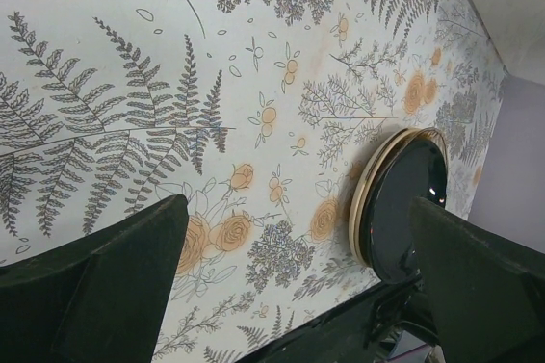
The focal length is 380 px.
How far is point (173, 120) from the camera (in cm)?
19.8
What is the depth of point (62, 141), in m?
0.160
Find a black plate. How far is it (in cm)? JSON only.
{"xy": [416, 170], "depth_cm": 38.8}
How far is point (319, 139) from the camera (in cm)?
29.8
